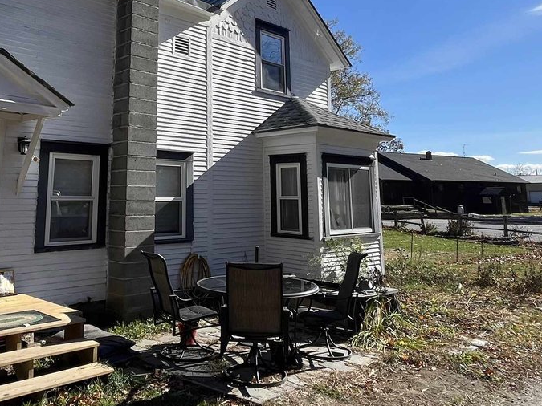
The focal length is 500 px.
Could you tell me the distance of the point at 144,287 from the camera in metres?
8.45

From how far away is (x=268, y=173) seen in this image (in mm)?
11652

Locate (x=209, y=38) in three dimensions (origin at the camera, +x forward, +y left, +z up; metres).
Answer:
(10.52, 1.41, 3.74)

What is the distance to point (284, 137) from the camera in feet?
36.9

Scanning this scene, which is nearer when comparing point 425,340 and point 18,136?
point 18,136

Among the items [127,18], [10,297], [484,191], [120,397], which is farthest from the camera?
[484,191]

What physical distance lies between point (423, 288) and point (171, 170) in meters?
6.38

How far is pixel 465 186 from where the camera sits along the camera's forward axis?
47.7 metres

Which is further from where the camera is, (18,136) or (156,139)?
(156,139)

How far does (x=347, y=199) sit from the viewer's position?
1178 centimetres

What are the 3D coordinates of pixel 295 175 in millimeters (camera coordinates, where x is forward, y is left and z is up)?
(11289, -424, 733)

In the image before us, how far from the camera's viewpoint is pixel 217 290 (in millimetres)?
7068

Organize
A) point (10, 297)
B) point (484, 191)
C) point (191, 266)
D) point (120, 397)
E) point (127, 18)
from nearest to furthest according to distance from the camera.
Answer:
point (120, 397) → point (10, 297) → point (127, 18) → point (191, 266) → point (484, 191)

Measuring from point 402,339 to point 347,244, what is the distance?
128 inches

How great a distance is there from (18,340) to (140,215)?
343 cm

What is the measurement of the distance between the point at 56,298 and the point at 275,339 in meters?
3.70

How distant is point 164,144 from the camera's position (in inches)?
377

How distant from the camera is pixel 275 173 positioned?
1158 cm

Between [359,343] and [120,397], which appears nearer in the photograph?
[120,397]

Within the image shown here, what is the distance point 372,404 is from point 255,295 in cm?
163

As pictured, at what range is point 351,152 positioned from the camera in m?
11.6

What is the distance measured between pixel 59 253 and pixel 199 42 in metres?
5.29

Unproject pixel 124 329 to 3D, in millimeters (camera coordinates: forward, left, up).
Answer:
(7978, 2359, -1883)
